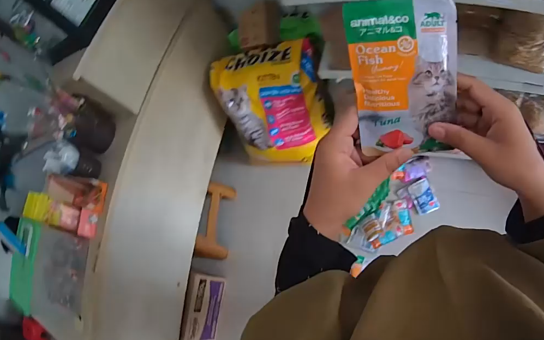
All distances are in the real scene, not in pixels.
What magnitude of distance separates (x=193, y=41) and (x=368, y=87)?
108.2 cm

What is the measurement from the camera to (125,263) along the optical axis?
999 millimetres

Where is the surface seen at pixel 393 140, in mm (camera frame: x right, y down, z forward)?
(112, -29, 301)

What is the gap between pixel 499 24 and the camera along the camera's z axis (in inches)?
27.44

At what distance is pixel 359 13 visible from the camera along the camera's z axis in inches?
9.98

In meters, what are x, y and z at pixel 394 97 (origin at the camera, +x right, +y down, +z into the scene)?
(0.104, -0.065, 0.277)

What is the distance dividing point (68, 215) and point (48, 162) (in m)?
0.168

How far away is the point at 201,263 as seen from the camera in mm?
1324

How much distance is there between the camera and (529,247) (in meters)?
0.260

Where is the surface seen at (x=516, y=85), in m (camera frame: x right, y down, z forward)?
(0.584, -0.230, 0.655)

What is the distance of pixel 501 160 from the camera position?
0.796 ft

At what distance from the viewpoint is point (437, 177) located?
1.232 meters

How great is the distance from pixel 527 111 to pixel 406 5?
0.841 metres

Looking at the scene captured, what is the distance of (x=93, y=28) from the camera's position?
2.541 ft

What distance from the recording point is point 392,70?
0.868ft
